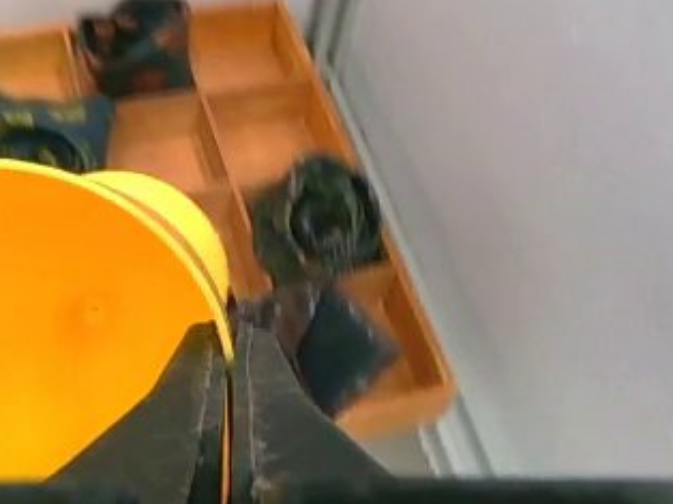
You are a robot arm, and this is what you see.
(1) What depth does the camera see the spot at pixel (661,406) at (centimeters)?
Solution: 42.1 centimeters
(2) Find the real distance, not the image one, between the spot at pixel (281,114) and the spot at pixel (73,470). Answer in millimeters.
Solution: 575 millimeters
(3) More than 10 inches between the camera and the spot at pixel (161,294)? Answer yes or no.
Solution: no
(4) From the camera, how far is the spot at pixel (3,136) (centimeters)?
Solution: 54.1 centimeters
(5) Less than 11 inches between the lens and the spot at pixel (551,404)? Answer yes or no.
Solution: no
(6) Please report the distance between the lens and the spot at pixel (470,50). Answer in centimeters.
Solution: 52.3 centimeters
